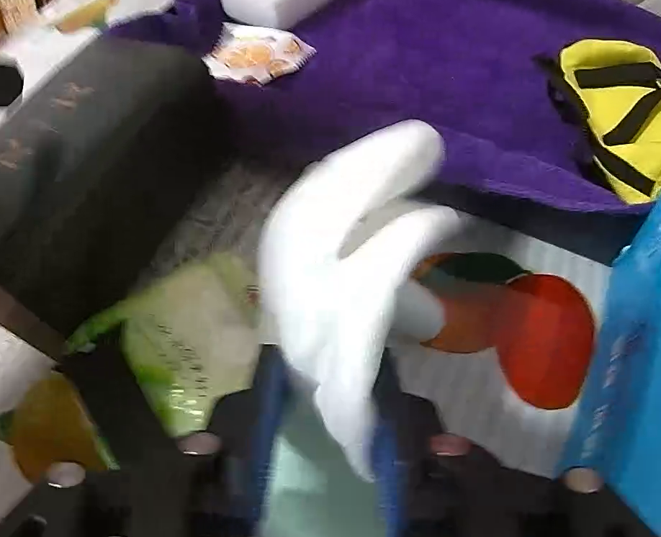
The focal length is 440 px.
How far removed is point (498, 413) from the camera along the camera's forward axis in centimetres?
13.9

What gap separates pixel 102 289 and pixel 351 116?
4.48 inches

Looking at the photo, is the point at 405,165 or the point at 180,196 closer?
the point at 405,165

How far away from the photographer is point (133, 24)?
204mm

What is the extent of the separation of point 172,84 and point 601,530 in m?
0.174

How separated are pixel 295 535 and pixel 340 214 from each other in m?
0.101

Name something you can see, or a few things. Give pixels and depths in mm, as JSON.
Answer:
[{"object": "white glove", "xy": [352, 261], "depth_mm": 100}, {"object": "green wipes pack", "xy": [186, 333], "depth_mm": 135}]

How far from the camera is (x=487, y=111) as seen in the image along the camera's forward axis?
0.659 ft

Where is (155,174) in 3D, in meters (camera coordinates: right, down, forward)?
(-0.065, -0.034, 0.152)

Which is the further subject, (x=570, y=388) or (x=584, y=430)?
(x=570, y=388)

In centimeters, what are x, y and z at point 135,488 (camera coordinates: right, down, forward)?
(-3.3, 3.8, 6.4)

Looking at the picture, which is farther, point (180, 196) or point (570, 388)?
point (180, 196)

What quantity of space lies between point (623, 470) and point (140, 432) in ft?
0.432

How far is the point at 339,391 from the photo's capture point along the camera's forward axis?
9.7cm

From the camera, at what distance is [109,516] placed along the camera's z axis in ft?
0.215

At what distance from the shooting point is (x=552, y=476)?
0.126 metres

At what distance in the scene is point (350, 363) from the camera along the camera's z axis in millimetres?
95

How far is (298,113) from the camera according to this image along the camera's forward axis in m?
0.165
